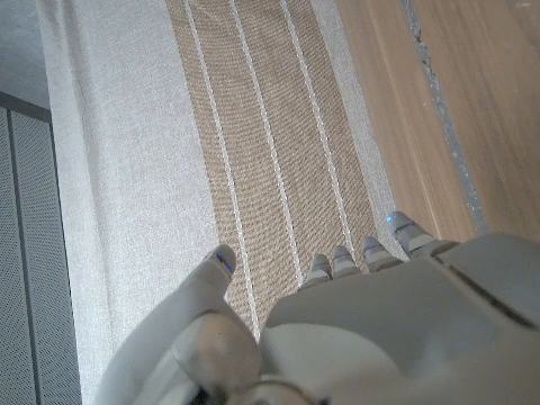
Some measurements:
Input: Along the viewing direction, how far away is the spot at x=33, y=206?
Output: 114 centimeters
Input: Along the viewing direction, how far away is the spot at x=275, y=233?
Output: 51 centimeters
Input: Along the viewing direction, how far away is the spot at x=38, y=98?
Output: 126 centimeters
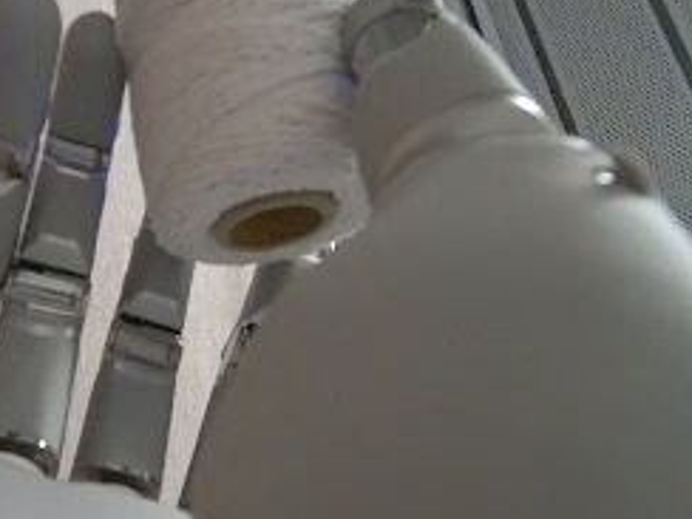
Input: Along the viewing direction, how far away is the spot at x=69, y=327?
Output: 11 centimeters
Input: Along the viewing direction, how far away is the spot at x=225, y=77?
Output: 11 centimeters
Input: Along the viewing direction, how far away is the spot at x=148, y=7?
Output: 12 centimeters
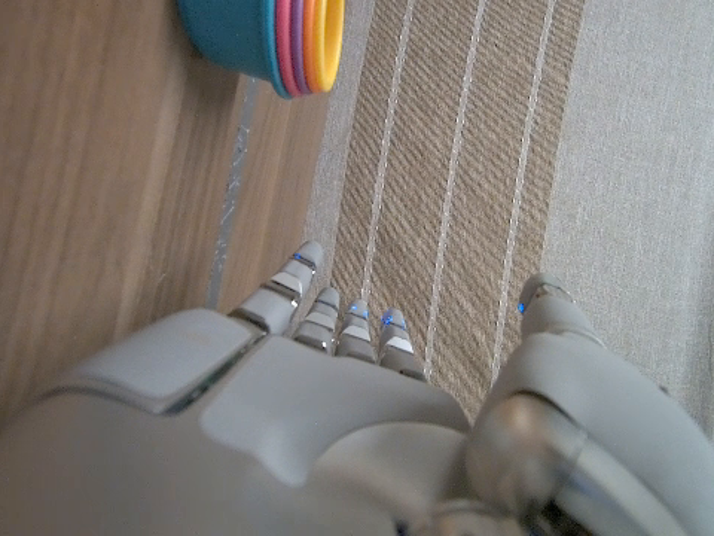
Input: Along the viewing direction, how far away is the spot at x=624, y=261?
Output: 47 centimeters
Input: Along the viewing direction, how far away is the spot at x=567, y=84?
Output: 49 centimeters
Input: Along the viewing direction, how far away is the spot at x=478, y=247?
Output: 47 centimeters
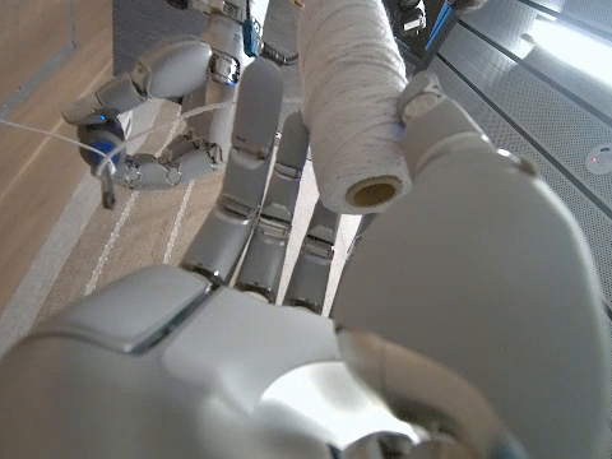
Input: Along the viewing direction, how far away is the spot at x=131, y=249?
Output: 61 centimeters
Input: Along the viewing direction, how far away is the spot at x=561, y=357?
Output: 5 centimeters
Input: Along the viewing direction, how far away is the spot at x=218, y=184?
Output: 84 centimeters
